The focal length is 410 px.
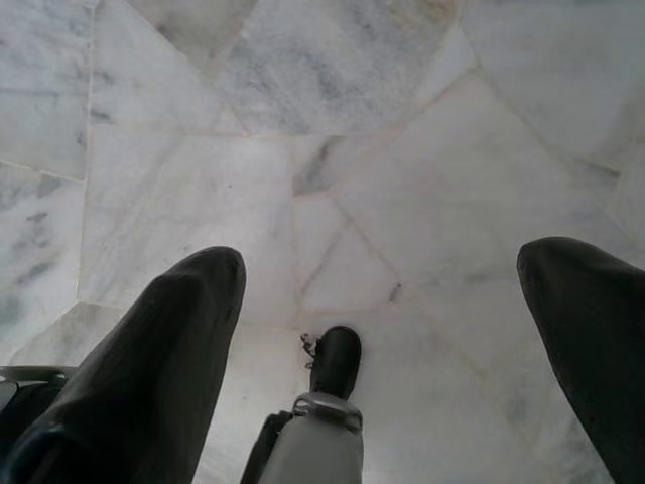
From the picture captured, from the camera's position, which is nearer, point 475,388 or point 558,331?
point 558,331

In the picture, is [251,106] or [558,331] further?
[251,106]

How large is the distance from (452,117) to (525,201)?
0.178 meters

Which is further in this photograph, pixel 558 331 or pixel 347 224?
pixel 347 224

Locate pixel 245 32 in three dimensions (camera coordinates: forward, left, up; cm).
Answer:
(68.9, 13.3, 35.0)

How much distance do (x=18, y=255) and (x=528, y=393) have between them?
2.953ft

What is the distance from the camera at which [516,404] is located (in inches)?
25.05

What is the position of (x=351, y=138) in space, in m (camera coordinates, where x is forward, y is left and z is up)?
(0.672, -0.046, 0.164)

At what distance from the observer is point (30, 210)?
72.5 centimetres

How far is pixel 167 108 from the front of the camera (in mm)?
703

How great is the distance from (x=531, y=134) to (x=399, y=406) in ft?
1.591

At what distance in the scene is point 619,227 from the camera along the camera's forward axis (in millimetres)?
638

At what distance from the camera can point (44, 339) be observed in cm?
71.9

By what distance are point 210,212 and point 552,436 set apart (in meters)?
0.659

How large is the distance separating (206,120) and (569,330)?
2.296ft

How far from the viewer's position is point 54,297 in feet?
2.354

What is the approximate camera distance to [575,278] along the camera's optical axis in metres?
0.079

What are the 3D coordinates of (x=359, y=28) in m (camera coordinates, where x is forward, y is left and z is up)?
(0.671, -0.060, 0.347)

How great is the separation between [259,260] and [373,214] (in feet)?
0.671

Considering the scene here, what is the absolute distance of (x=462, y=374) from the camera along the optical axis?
643mm

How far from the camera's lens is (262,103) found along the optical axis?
68.6 centimetres
